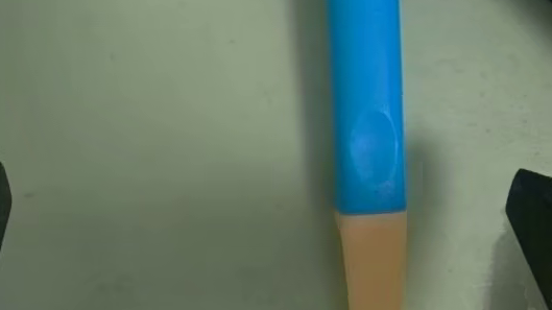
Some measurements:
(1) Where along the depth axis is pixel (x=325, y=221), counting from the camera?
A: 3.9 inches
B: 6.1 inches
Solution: B
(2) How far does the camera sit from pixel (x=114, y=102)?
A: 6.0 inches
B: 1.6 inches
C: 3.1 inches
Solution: A
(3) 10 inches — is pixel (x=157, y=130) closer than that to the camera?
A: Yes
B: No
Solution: A
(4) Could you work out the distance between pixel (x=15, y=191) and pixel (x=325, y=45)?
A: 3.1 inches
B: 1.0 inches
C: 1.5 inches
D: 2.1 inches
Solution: A
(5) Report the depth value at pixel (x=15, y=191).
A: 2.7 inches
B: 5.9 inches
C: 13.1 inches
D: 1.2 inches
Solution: B
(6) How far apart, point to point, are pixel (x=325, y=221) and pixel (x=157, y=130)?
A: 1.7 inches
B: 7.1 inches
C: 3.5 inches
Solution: A
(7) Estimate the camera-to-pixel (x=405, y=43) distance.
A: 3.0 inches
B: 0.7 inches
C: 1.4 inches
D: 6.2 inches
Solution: D
